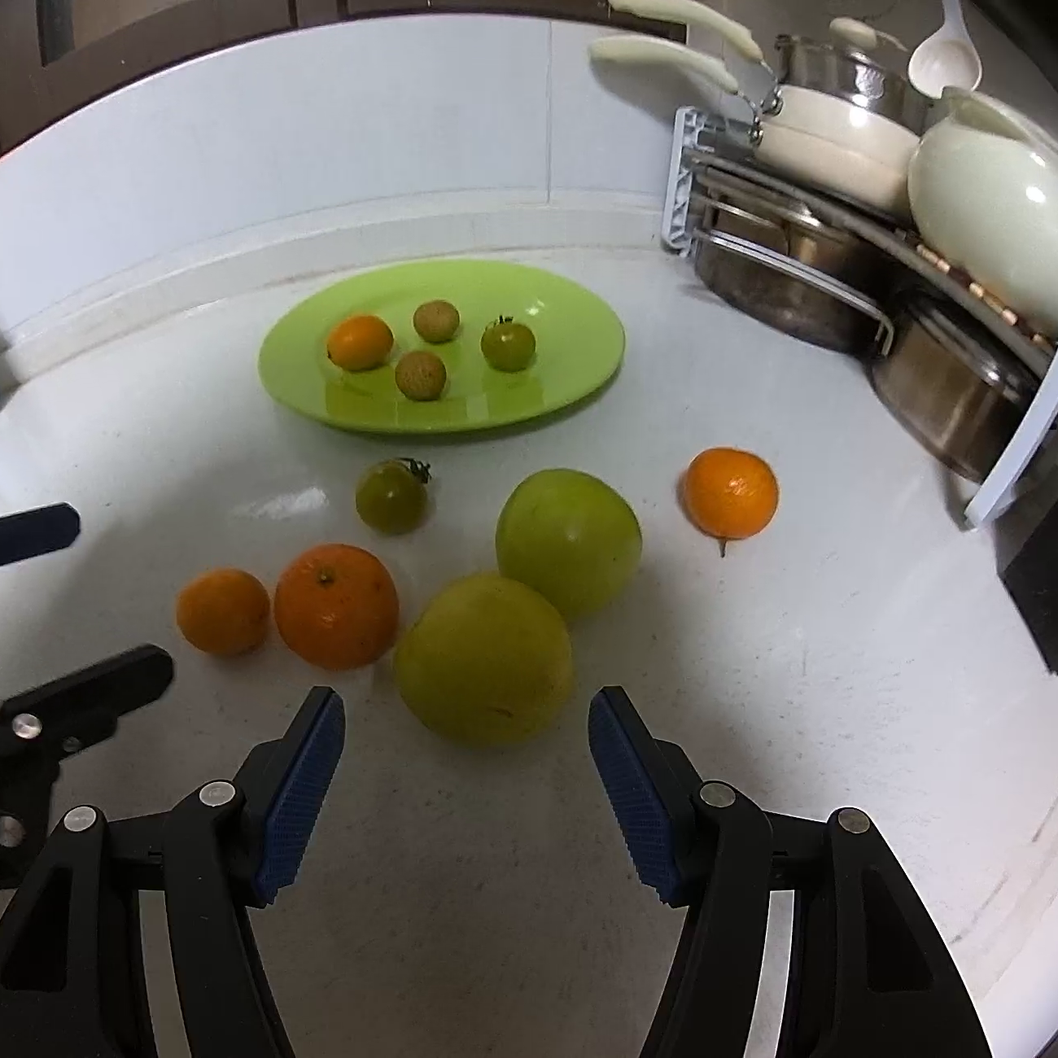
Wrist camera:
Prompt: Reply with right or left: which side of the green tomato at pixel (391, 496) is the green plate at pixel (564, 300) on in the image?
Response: Right

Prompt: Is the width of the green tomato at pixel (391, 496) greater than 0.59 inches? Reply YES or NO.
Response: YES

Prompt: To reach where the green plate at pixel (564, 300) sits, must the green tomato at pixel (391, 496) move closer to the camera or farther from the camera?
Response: Farther

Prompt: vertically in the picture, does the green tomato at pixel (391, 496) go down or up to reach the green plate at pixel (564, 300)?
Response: Up

